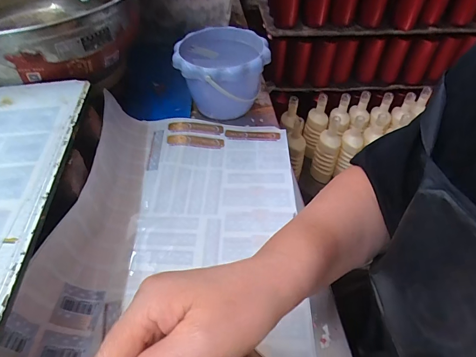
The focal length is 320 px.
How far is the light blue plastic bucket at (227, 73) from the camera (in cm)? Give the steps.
Edge pixels: (171, 61), (270, 61)
True size: about 17.5 cm
Size in the image = 270 - 171 = 99 px
Distance from the camera = focal length * true size / size in the image = 320 * 17.5 / 99 = 56.6 cm
